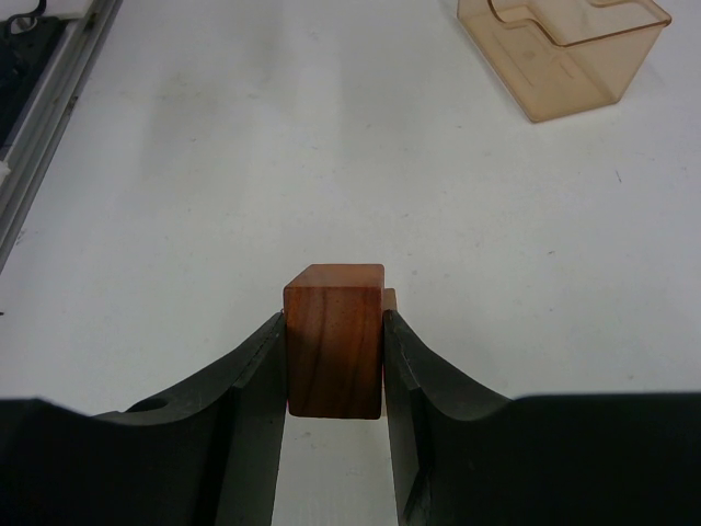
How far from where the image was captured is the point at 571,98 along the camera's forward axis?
0.305 m

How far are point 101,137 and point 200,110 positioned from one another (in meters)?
0.085

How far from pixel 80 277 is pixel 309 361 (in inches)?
8.96

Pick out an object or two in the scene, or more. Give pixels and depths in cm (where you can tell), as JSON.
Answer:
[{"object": "tan block", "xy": [389, 298]}, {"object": "reddish-brown block", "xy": [334, 340], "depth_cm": 13.1}]

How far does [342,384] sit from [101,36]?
0.475m

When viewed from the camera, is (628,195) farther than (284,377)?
Yes

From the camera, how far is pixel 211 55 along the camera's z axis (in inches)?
15.77

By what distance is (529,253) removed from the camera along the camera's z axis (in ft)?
0.874

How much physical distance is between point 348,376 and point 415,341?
3.0 centimetres

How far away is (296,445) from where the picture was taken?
0.221 m

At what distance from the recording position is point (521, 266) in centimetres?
26.2

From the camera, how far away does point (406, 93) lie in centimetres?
35.0

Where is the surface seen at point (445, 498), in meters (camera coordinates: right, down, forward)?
(0.013, 0.032, 0.060)

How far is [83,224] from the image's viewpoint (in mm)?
309

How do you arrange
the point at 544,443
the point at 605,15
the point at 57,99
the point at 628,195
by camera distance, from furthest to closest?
the point at 57,99, the point at 605,15, the point at 628,195, the point at 544,443

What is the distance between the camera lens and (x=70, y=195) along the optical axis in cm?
32.4

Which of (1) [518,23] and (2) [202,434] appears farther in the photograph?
(1) [518,23]

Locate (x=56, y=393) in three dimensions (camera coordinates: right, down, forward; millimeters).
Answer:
(-170, 73, 246)
